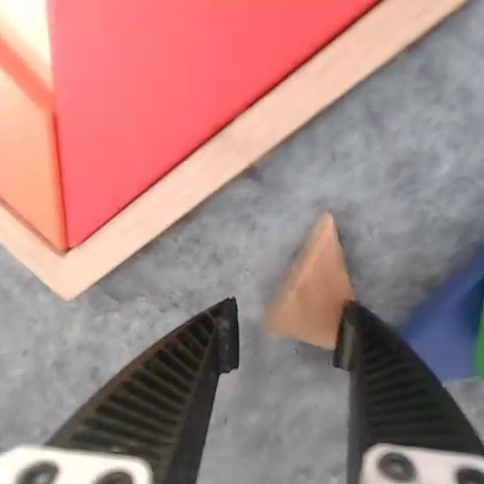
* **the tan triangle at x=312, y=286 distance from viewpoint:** 12.0 centimeters
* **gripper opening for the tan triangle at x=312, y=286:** 1.8 centimeters
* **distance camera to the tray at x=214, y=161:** 10.4 centimeters
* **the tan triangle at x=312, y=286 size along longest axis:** 3.2 centimeters
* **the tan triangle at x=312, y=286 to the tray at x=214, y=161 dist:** 4.2 centimeters
